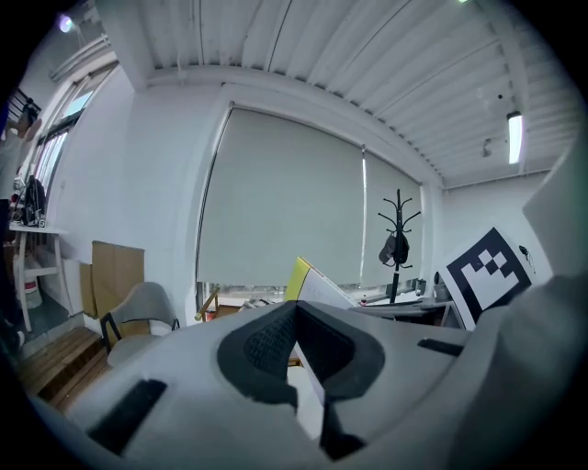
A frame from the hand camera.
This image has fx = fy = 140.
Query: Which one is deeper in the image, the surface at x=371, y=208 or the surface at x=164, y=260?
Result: The surface at x=371, y=208
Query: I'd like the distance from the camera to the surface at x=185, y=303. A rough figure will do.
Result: 0.8 metres
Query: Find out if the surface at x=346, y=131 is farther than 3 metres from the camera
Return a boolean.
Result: False
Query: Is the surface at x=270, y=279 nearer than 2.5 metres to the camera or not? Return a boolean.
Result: True
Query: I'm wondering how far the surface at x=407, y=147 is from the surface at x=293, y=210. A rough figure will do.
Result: 2.2 metres
